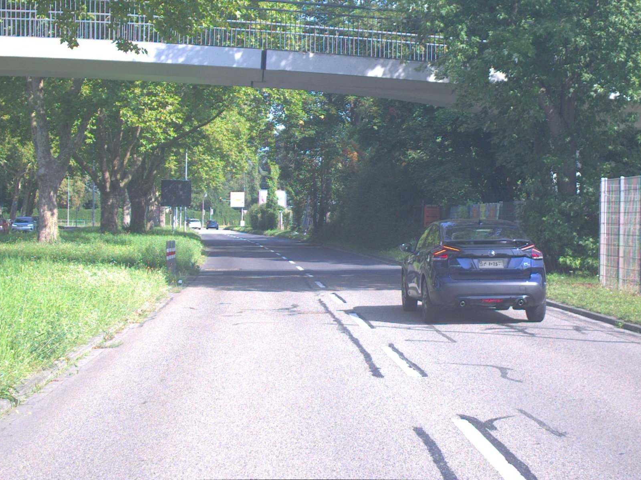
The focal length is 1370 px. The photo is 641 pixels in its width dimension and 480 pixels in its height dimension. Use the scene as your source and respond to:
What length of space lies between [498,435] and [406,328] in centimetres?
967

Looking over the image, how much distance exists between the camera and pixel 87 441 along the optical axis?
9526 millimetres

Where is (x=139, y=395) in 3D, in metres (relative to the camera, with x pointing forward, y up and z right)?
(12.13, -1.37, -1.60)

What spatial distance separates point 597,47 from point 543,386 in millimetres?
15972

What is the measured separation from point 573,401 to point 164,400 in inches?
137

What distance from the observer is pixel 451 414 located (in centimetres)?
1089

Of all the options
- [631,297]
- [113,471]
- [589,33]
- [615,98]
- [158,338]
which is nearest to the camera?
[113,471]

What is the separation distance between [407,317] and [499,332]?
3.36m

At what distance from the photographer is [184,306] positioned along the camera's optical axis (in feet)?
80.8

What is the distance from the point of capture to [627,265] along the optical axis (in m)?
25.6

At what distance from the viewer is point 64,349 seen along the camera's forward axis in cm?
1337

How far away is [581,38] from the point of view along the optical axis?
2616 cm

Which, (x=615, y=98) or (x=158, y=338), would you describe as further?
(x=615, y=98)

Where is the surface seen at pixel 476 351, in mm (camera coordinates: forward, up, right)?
(16184, -1305, 1838)

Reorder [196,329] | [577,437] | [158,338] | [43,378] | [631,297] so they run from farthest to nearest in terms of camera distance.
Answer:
[631,297] → [196,329] → [158,338] → [43,378] → [577,437]

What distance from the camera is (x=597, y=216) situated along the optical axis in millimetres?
29763

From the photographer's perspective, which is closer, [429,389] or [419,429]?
[419,429]

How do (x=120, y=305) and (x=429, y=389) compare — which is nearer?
(x=429, y=389)

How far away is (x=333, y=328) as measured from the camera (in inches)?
778

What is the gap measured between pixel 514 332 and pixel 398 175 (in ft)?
127

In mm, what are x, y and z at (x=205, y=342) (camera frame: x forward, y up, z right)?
(17369, -1293, -1452)

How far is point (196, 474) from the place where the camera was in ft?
27.5

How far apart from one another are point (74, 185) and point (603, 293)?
2759 cm
